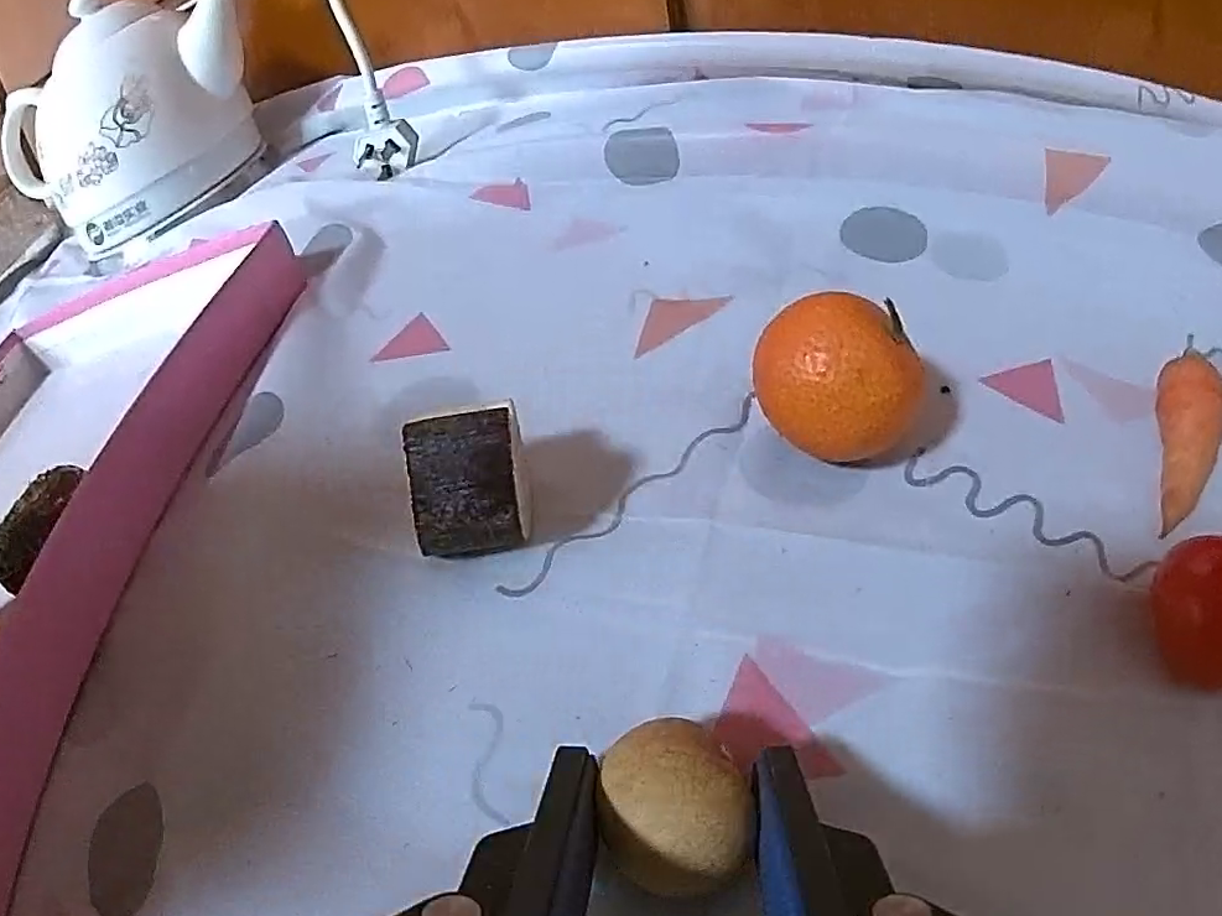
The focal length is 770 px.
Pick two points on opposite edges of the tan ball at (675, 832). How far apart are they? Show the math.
Physical size ≈ 2.7 cm
Edges: (675, 718), (675, 898)
Size in pixels = 898 − 718 = 180 px
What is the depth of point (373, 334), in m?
0.23
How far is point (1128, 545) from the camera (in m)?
0.15
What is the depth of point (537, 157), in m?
0.28
